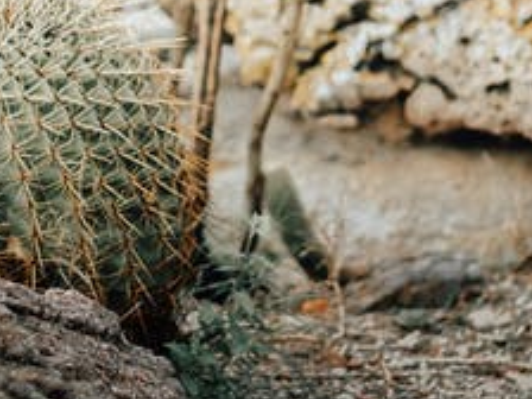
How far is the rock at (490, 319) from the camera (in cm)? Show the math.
Opposite edges: (462, 321), (513, 317)
Real span: about 14.2 cm
Apparent span = sqrt((513 - 462)^2 + (321 - 317)^2) = 51 px
Focal length: about 1350 px
Distance = focal length * real span / apparent span = 1350 * 14.2 / 51 = 375.9 cm
